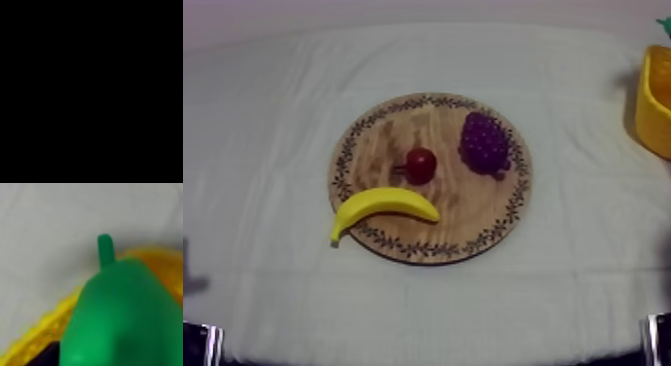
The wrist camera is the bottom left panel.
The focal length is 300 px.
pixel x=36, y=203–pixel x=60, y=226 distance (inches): 1.5
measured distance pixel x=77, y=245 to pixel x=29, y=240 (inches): 2.1
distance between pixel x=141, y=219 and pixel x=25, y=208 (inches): 5.1
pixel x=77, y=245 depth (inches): 12.2
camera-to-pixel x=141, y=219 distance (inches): 12.3
